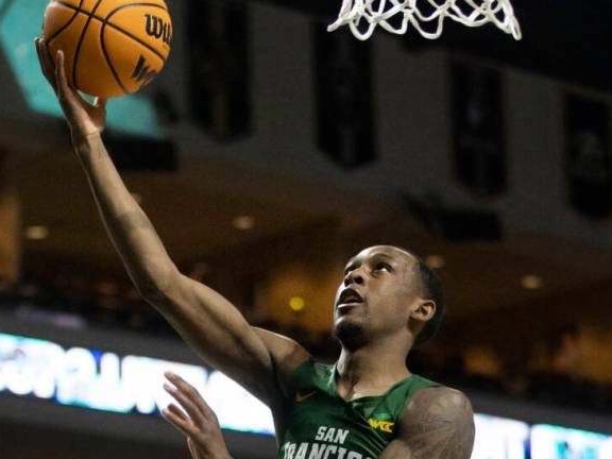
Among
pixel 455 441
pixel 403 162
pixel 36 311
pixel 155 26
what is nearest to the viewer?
pixel 455 441

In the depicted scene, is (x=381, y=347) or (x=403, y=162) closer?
(x=381, y=347)

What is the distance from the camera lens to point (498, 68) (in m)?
23.2

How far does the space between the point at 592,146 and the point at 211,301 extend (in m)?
20.6

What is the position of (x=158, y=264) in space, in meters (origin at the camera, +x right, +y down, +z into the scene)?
(-0.32, 0.08, 3.86)

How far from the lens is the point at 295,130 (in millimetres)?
21375

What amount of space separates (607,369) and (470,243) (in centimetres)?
341

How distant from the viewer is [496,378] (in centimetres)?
2140

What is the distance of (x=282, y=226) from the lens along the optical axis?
23.5 metres

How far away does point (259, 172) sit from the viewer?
69.5 feet

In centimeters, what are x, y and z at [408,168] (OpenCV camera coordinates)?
(130, -77, 2238)

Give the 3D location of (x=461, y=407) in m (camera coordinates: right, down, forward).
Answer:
(0.33, 0.38, 3.74)

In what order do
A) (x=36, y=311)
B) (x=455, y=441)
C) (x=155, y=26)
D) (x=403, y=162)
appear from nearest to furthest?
(x=455, y=441), (x=155, y=26), (x=36, y=311), (x=403, y=162)

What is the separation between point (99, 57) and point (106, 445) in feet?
46.6

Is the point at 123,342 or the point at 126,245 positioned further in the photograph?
the point at 123,342

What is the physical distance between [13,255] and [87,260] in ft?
18.2

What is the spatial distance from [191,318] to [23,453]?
14.9m

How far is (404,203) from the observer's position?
22.3 metres

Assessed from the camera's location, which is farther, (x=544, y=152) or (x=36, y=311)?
(x=544, y=152)

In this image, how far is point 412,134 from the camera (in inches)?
882

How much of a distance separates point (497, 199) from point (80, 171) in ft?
18.3

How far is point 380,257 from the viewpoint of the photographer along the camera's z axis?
3.96 m

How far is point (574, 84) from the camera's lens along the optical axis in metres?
24.0
